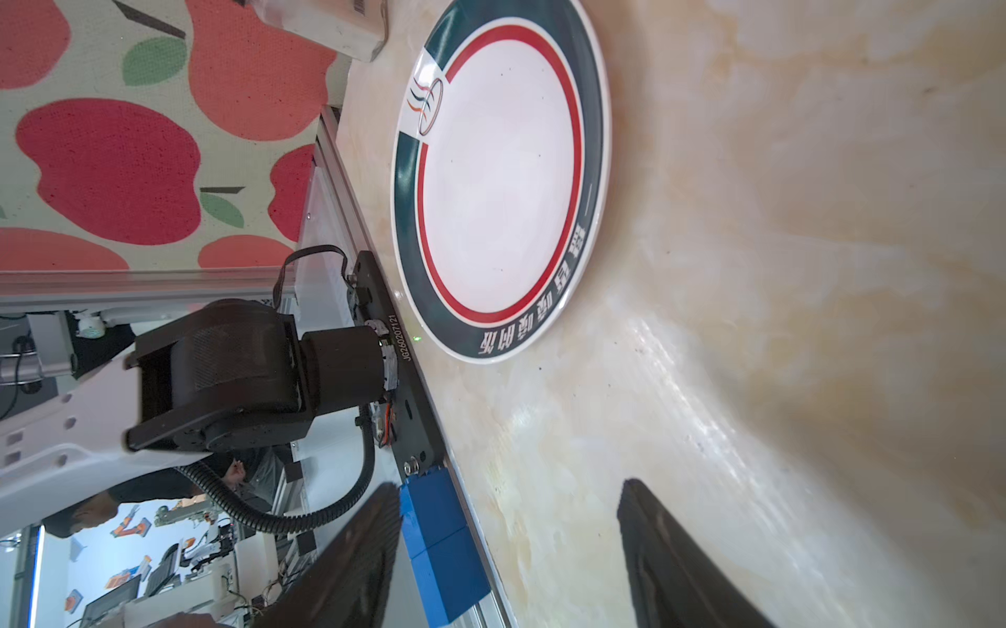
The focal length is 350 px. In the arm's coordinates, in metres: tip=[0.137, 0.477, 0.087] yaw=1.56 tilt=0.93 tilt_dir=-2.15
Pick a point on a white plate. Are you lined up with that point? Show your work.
White plate: pixel (500, 179)
Spot straight below the gripper: (634, 430)
Offset right in the picture ~ -0.072 m
Offset up in the picture ~ 0.108 m
Picture right, in the arm's axes = (cos(yaw), sin(yaw)) = (cos(1.56), sin(1.56)) = (0.011, 1.000)
Picture up, in the arm's axes = (-sin(yaw), cos(yaw)) = (-1.000, 0.011)
Move = offset right * picture right + offset up * picture up = -0.072 * (0.011, 1.000) + 0.108 * (-1.000, 0.011) = (-0.109, -0.071) m
Target = tip + move = (0.137, 0.477) + (-0.109, -0.071) = (0.028, 0.406) m
Distance to move = sqrt((-0.109)**2 + (-0.071)**2) = 0.130 m
Lined up (within 0.02 m)? 0.130 >= 0.02, so no
